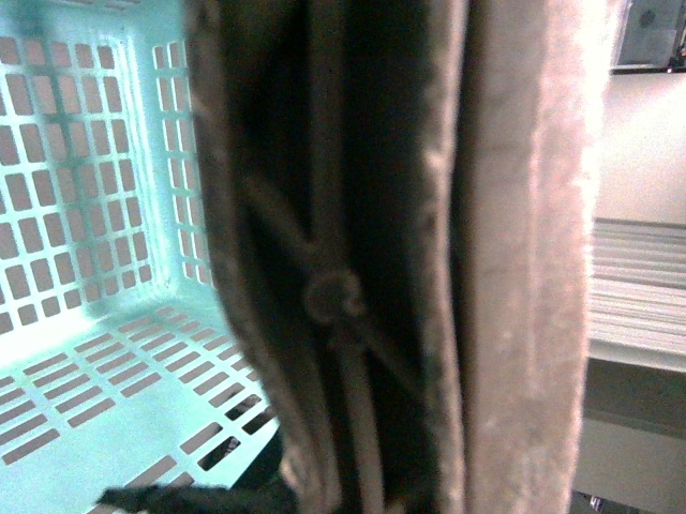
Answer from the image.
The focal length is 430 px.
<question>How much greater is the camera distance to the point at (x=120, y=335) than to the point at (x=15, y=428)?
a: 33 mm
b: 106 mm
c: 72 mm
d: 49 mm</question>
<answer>c</answer>
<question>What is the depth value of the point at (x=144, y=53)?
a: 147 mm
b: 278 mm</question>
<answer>b</answer>
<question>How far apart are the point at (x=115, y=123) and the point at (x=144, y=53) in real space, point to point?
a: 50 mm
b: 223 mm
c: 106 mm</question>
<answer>a</answer>
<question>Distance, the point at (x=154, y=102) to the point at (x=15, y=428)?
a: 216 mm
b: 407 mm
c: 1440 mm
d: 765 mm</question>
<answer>a</answer>
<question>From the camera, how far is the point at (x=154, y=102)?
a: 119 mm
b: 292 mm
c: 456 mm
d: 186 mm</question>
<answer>b</answer>
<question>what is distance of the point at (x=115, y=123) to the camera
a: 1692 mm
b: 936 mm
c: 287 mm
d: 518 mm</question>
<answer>c</answer>
